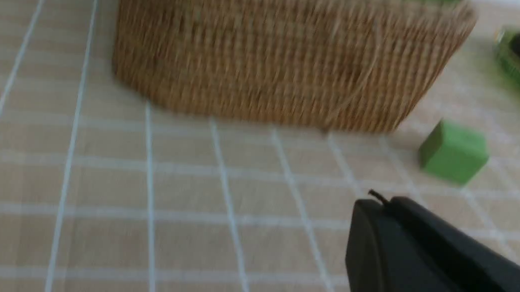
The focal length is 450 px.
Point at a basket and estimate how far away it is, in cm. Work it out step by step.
Pixel: (284, 57)
Edge pixels: (118, 11), (434, 80)
Span in the image = sqrt((434 - 118)^2 + (80 - 11)^2) = 323 px
Physical span: about 24.0 cm
Depth = focal length * physical span / span in the image = 450 * 24.0 / 323 = 33.4 cm
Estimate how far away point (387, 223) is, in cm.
10.0
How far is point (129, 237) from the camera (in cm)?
22.4
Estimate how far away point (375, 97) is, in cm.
34.2
